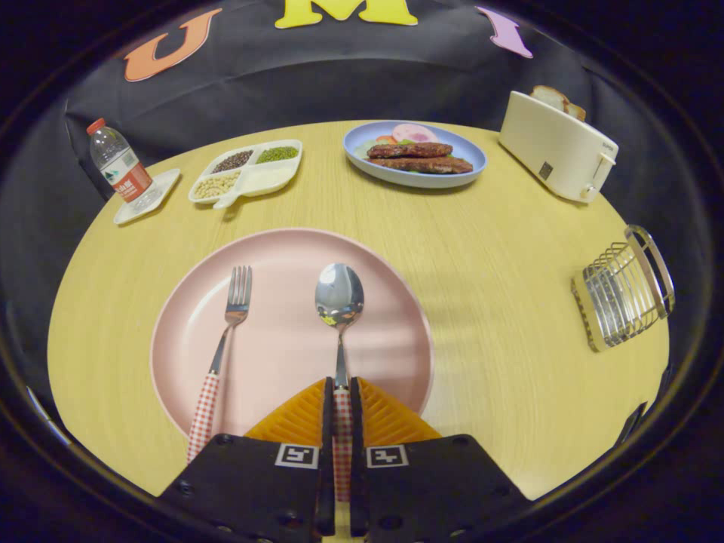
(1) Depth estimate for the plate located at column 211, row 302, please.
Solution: Its depth is about 17.7 cm.
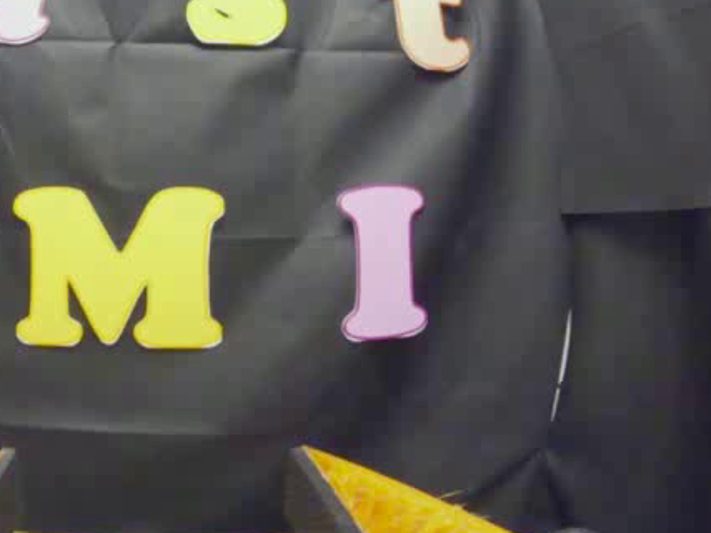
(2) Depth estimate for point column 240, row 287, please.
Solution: Its depth is about 89.0 cm.
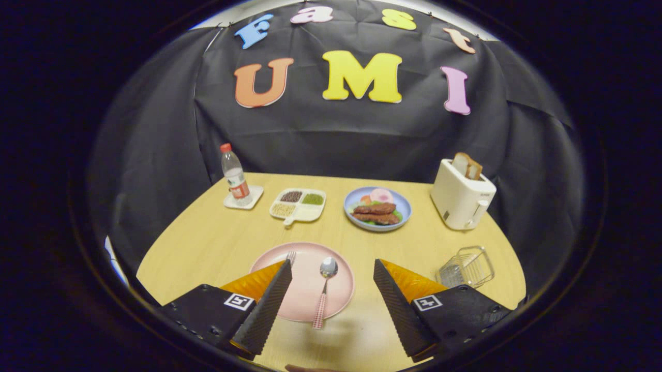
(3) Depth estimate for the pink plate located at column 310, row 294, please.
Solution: Its depth is about 25.0 cm.
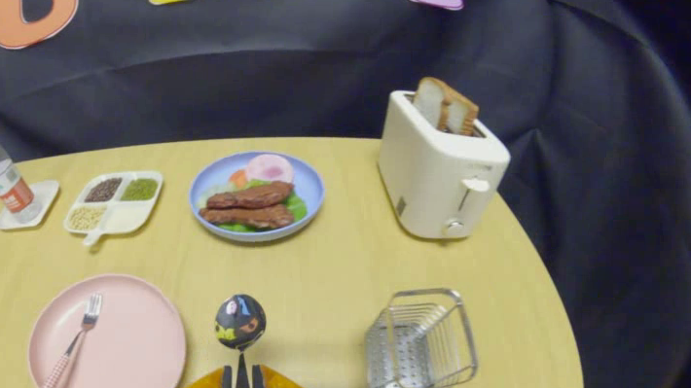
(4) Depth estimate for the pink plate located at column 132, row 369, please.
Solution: Its depth is about 21.8 cm.
